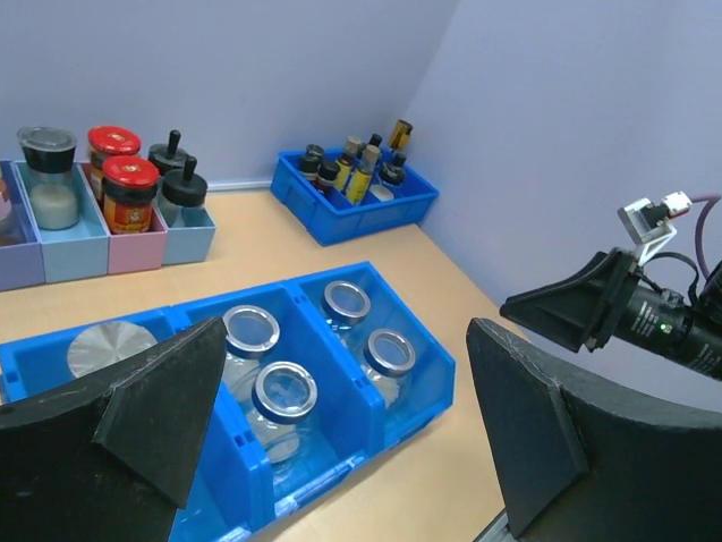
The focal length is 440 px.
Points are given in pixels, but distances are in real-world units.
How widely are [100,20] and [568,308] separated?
652 mm

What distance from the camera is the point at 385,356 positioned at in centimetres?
55.6

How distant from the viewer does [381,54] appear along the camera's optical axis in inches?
34.91

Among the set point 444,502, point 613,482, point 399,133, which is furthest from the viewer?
point 399,133

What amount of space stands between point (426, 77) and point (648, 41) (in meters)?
0.438

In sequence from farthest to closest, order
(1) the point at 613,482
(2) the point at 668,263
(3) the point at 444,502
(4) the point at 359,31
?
(4) the point at 359,31 → (2) the point at 668,263 → (3) the point at 444,502 → (1) the point at 613,482

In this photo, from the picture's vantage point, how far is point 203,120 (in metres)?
0.751

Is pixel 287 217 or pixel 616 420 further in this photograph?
pixel 287 217

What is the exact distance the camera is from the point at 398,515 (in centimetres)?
52.0

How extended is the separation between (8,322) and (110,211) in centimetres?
17.6

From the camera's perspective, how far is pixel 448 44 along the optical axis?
94.7 cm

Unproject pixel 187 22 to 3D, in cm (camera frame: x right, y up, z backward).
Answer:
(-24.6, 35.3, -63.0)

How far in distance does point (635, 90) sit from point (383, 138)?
527 mm

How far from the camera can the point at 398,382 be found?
57.1cm

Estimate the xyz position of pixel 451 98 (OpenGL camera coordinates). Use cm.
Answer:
(19.7, 37.6, -96.8)

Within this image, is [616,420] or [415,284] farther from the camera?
[415,284]

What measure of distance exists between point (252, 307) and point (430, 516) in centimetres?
33.3

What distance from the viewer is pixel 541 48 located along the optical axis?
2.680ft

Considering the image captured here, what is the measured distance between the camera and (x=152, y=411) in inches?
3.88

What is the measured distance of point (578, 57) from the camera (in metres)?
0.774

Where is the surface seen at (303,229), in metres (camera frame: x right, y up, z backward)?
(-0.113, 0.080, -0.867)

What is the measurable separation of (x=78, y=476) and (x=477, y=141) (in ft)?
3.176

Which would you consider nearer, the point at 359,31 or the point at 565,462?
the point at 565,462
